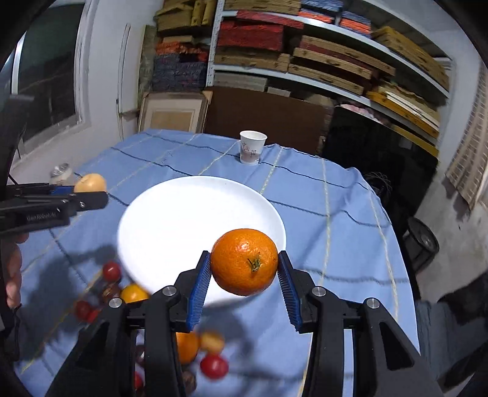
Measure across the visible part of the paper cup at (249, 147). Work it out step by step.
Actual size ≈ 6.0 cm
Edge pixels: (240, 147), (262, 147)
Size in the image = 262 - 240 = 22 px
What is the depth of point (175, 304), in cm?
6.5
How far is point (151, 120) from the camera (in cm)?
130.3
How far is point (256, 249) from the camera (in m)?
0.107
